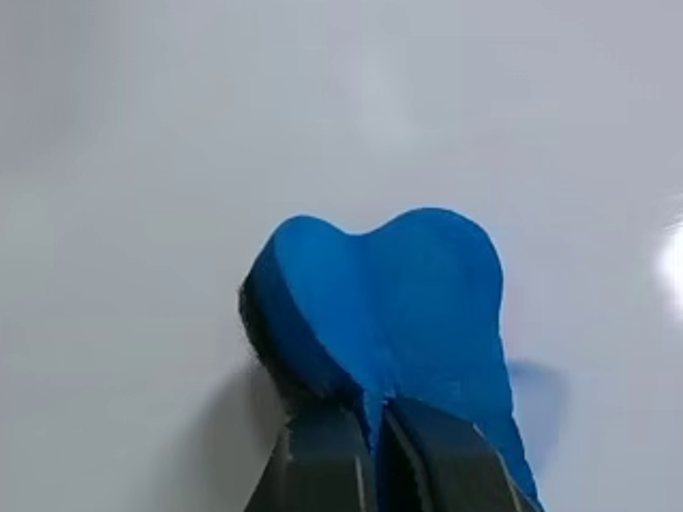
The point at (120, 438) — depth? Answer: About 12.3 centimetres from the camera.
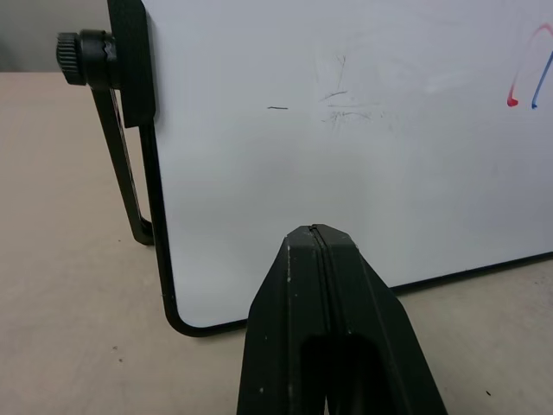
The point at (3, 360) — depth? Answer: About 13.5 centimetres from the camera.
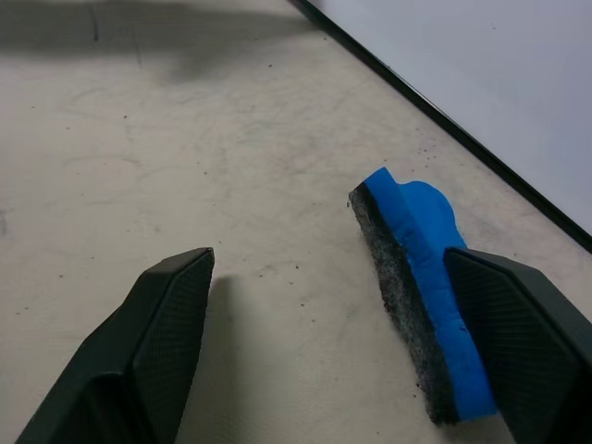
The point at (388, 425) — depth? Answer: About 9.0 centimetres from the camera.
